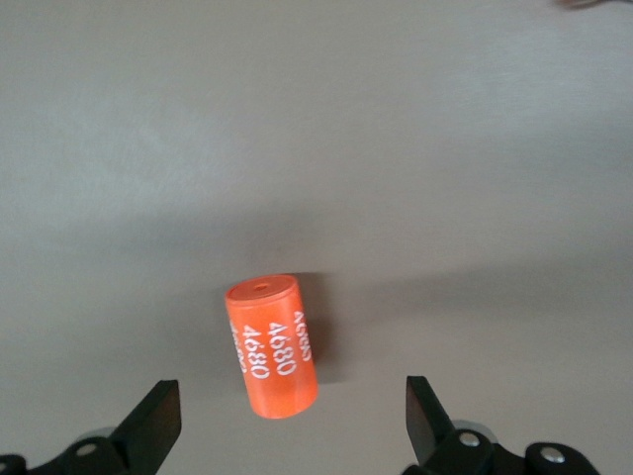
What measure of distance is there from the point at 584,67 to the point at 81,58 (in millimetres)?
303

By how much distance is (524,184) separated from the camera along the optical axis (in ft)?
0.752

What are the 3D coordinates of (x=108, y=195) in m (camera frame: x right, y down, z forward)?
(-0.146, -0.032, 0.263)

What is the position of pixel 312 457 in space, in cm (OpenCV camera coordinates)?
(-0.6, 16.5, 29.2)

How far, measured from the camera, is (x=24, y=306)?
0.292 metres

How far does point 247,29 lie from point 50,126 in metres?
0.150

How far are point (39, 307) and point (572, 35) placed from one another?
39.8 cm

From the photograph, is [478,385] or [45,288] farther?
[45,288]

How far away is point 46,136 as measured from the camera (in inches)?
10.19

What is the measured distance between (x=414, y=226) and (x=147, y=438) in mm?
183

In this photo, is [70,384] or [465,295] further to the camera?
[70,384]

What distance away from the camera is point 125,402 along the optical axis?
301mm

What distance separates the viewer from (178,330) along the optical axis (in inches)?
11.06

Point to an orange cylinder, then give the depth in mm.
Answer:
[273,345], 223 mm

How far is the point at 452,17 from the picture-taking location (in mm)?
214

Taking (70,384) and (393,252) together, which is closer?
(393,252)

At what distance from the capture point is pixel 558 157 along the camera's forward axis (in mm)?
224

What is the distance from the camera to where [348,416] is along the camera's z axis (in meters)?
0.280
